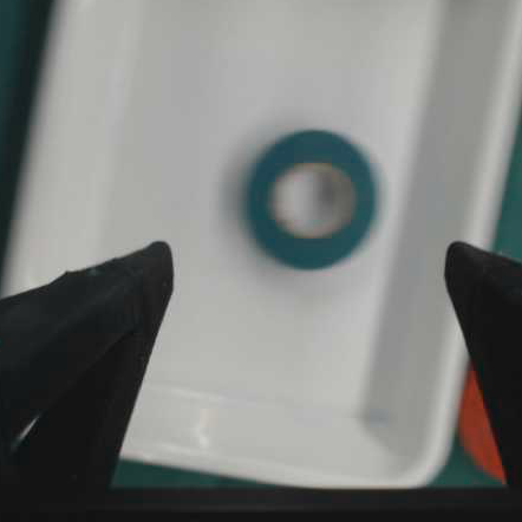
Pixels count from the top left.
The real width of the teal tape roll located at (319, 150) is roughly 2.7 in.
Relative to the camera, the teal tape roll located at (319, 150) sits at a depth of 15.1 in.
